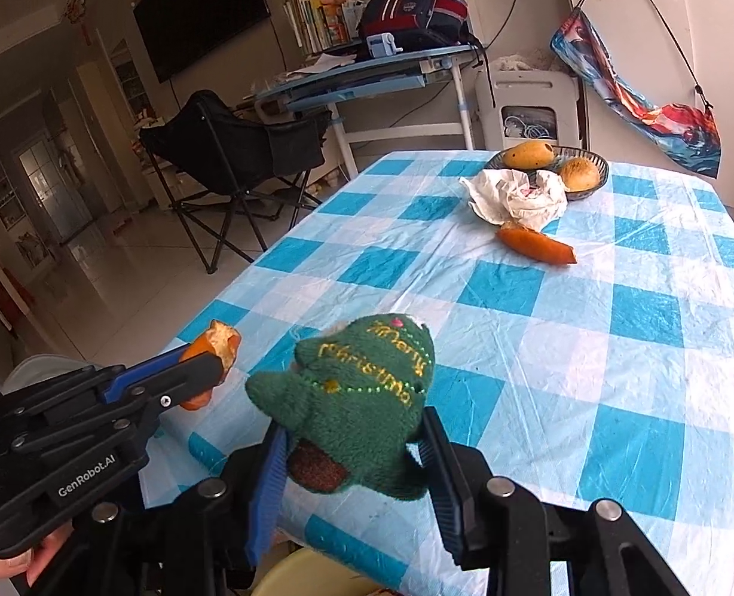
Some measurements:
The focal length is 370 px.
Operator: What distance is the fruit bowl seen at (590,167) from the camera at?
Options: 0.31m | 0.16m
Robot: 0.31m
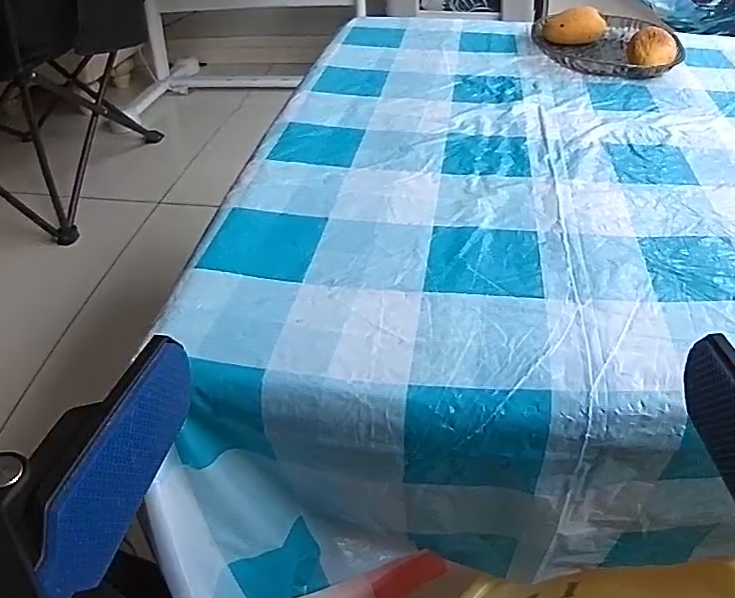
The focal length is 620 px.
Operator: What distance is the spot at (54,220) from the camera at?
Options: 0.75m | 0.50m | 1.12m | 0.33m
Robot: 1.12m
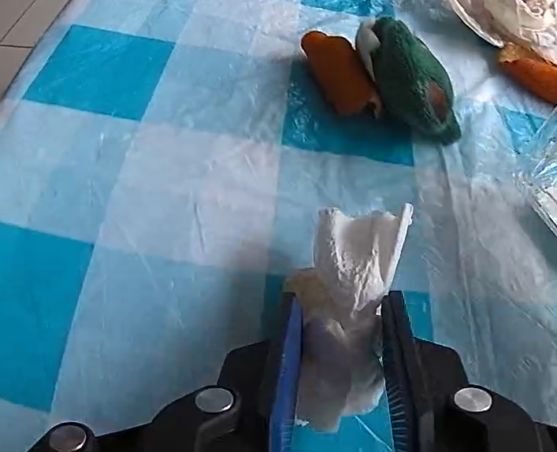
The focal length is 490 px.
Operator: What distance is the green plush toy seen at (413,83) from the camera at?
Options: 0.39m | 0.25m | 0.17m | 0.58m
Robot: 0.17m
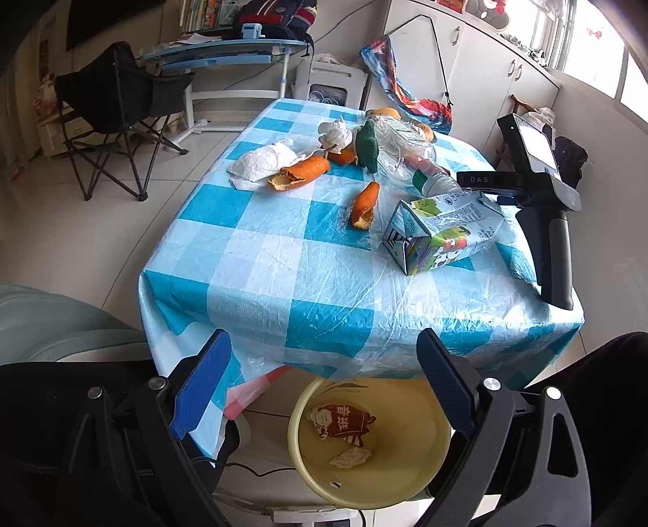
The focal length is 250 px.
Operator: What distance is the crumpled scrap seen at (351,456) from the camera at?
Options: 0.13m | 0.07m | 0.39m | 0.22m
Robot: 0.39m
